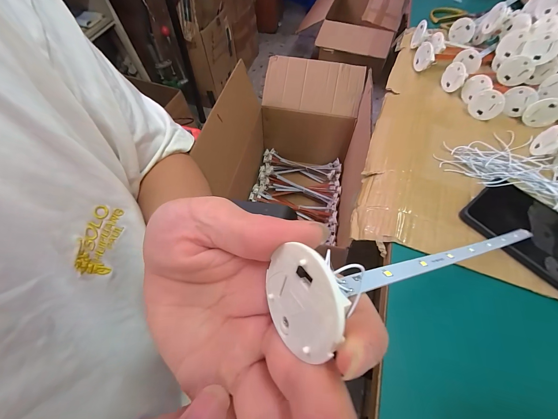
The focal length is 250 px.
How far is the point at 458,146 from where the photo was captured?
1.037 feet

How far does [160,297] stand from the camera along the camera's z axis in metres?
0.129

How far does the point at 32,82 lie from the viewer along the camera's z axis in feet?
0.483

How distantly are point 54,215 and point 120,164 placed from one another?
0.254ft

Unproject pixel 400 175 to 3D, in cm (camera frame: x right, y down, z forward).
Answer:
(15.0, -4.2, 30.4)

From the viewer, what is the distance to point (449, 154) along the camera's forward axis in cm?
31.5

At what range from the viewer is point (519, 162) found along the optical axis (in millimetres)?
301

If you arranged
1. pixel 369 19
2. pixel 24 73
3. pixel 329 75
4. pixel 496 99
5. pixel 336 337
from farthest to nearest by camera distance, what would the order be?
pixel 369 19
pixel 329 75
pixel 496 99
pixel 24 73
pixel 336 337

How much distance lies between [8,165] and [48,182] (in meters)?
0.021

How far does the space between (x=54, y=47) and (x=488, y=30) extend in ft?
1.857

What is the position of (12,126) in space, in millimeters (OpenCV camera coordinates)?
(-147, -46, 137)

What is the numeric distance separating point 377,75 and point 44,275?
1.735m

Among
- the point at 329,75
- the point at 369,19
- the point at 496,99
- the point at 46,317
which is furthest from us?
the point at 369,19

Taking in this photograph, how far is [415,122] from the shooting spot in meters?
0.357

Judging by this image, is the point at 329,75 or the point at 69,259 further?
the point at 329,75

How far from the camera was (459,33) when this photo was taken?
0.423m

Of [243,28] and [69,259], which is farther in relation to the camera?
[243,28]

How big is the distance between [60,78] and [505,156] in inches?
17.60

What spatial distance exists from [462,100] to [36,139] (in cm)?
49.4

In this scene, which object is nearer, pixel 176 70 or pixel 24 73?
pixel 24 73

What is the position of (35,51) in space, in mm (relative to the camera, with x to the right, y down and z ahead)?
(-148, -95, 150)

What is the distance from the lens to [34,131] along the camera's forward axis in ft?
0.471

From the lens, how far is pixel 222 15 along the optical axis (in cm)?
128.6
